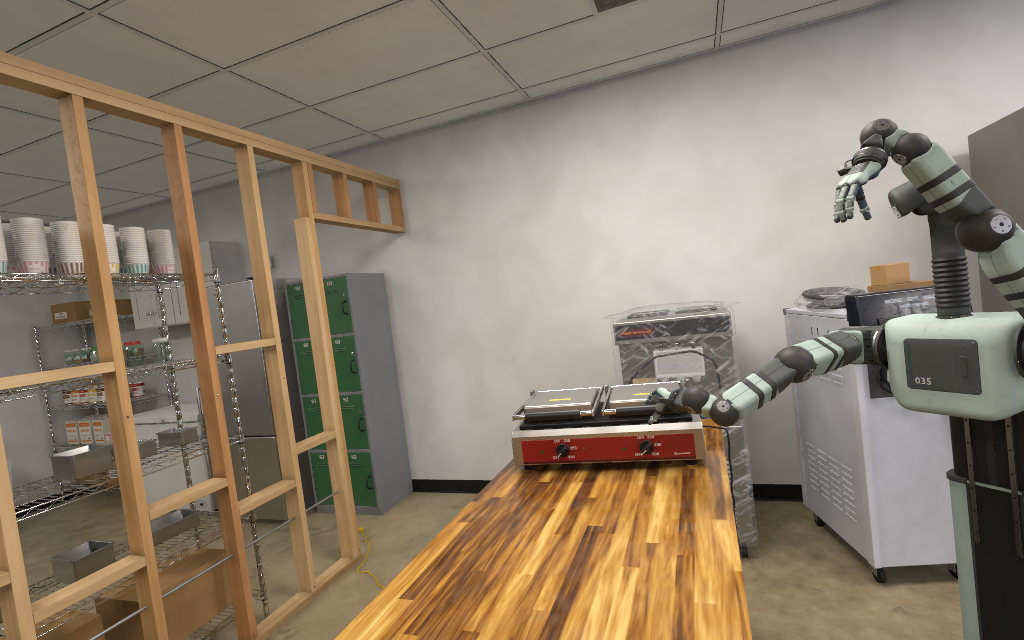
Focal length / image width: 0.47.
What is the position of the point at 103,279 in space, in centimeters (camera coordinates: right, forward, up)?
(-154.5, 188.0, 15.3)

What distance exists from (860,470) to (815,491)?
55.0cm

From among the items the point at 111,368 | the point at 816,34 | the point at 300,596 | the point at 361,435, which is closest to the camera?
the point at 111,368

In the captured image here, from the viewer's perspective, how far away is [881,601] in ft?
6.917

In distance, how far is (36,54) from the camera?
7.402 ft

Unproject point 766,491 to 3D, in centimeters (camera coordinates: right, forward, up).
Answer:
(161.3, 315.1, -108.7)

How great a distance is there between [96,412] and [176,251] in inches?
94.89

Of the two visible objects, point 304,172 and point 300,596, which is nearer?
point 300,596

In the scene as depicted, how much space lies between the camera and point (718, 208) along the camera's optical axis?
311.7 cm

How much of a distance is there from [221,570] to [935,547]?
3238 millimetres

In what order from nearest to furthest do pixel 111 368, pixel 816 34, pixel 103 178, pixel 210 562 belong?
1. pixel 111 368
2. pixel 210 562
3. pixel 816 34
4. pixel 103 178

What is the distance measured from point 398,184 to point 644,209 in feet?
6.192

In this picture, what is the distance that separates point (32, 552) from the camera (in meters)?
3.797

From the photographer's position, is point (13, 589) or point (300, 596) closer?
point (13, 589)

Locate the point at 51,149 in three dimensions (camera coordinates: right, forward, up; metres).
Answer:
(-3.068, 3.312, 1.136)

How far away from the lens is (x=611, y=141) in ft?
10.852

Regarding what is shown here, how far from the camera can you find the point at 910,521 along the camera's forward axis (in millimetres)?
2149

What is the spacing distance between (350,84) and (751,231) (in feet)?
8.433

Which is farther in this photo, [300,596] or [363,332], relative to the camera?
[363,332]

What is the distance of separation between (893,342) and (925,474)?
1342 millimetres

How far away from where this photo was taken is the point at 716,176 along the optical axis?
3.106m

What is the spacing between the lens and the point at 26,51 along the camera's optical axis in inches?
87.60

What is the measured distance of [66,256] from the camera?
1967 mm
